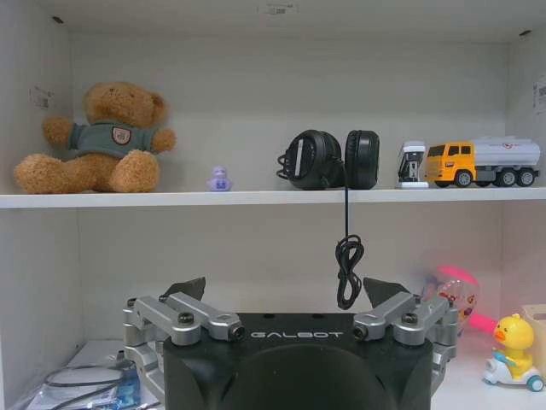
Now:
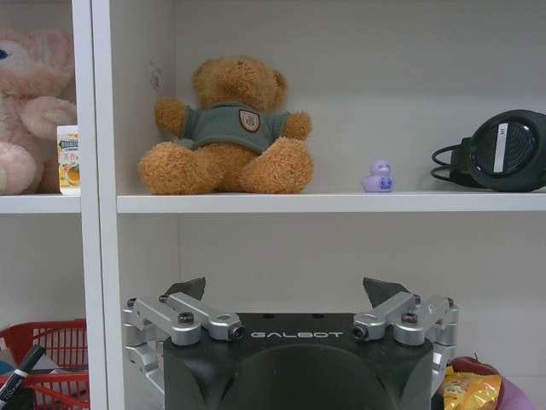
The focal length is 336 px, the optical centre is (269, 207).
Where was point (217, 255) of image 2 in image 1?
[112, 245]
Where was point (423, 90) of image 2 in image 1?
[279, 109]
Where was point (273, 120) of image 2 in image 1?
[143, 134]
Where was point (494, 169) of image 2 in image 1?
[295, 173]
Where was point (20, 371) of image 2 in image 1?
out of view
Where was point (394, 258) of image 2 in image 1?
[260, 245]
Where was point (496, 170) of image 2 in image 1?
[296, 174]
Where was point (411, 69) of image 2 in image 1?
[269, 93]
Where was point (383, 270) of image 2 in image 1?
[251, 255]
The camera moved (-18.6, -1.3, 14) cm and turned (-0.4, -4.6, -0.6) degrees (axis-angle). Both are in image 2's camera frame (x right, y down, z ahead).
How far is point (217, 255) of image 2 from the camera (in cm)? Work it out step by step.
In image 1: (112, 245)
Lens distortion: small
Corrected for the turn = (112, 245) rotated by (0.4, 4.6, 0.6) degrees = (143, 240)
Disparity in x = 143 − 217 = -74 px
Pixels from centre = 143 − 269 = -126 px
Depth = (focal length × move right − pixels from centre × move ahead) / disparity = (336 × (-18.6) − (-126) × 14) / (-74) = (-6249.6 − (-1764)) / (-74) = -4485.6 / (-74) = 60.6 cm
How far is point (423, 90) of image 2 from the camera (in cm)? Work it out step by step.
In image 1: (279, 109)
Lens distortion: small
Corrected for the turn = (279, 109) rotated by (0.4, 4.6, 0.6) degrees = (307, 106)
Disparity in x = 307 − 423 = -116 px
Pixels from centre = 307 − 269 = 38 px
Depth = (focal length × move right − pixels from centre × move ahead) / disparity = (336 × (-18.6) − 38 × 14) / (-116) = (-6249.6 − 532) / (-116) = -6781.6 / (-116) = 58.5 cm
